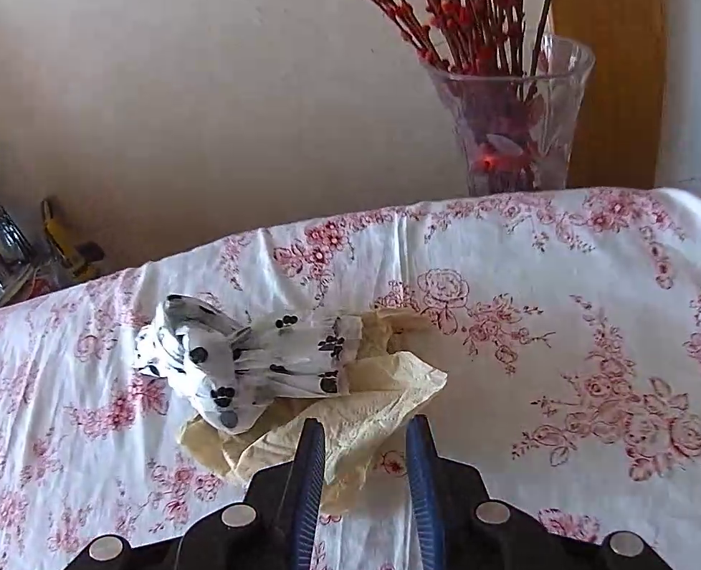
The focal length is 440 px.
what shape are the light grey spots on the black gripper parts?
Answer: round
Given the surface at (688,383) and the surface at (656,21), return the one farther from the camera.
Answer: The surface at (656,21)
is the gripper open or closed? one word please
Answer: open
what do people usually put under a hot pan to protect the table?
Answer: a trivet
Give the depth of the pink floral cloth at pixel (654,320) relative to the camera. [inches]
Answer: 5.6 inches
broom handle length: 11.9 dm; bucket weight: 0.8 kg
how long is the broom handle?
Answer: 11.9 dm
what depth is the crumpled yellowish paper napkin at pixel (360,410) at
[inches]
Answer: 5.3 inches
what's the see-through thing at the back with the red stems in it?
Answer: a clear vase
